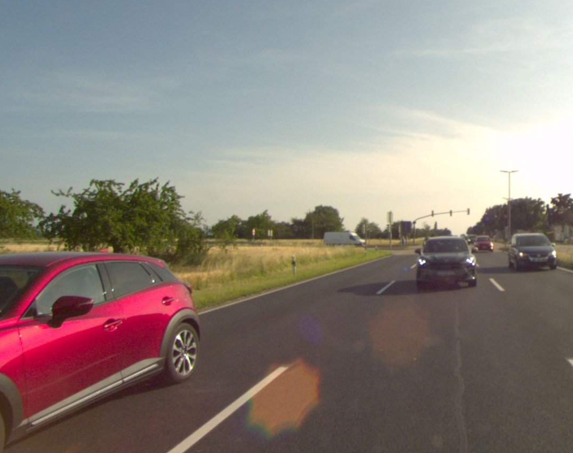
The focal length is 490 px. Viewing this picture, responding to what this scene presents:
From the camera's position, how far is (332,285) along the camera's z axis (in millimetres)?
18636

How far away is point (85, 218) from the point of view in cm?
3307

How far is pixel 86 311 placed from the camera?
5545 millimetres

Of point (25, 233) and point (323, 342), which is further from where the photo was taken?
point (25, 233)

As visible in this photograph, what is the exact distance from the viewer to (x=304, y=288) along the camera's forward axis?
17917 mm

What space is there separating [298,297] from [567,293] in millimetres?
7817

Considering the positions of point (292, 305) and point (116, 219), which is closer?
point (292, 305)

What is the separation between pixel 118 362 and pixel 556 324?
22.3ft

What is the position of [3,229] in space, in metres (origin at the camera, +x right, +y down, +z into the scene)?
(-16.66, 0.33, 38.84)

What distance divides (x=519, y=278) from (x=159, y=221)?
2350cm

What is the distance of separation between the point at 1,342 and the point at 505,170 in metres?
50.9

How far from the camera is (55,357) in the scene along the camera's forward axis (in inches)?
176

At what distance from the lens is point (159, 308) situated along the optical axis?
5993 millimetres

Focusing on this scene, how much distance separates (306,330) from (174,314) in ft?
12.8

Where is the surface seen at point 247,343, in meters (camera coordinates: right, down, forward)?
(-0.51, 1.96, 8.75)

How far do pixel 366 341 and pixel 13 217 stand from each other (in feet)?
114

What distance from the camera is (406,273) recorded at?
22471 mm

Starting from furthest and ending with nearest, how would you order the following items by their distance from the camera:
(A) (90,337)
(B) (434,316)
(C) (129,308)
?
(B) (434,316) > (C) (129,308) > (A) (90,337)

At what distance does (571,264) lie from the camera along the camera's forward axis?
19.8m

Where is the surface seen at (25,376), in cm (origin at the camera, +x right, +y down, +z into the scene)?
(-172, 108, 428)

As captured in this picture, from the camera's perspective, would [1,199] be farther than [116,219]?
Yes

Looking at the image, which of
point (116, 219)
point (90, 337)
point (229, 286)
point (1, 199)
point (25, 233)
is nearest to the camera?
point (90, 337)

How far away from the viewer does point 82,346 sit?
15.6 ft
